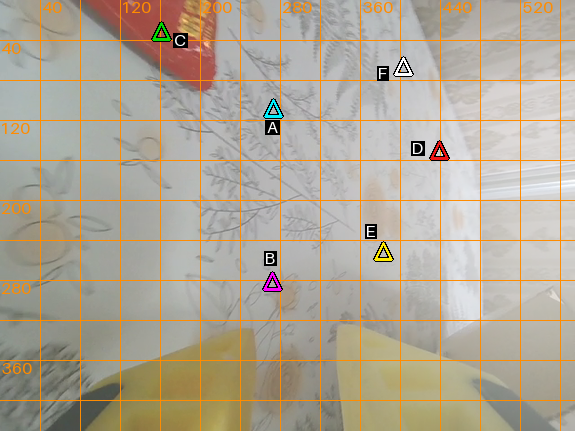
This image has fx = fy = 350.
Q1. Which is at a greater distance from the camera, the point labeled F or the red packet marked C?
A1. the point labeled F

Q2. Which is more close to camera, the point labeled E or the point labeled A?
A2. the point labeled A

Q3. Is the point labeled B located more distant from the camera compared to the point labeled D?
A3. no

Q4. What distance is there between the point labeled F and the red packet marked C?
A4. 290 mm

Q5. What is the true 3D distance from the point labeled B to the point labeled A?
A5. 82 mm

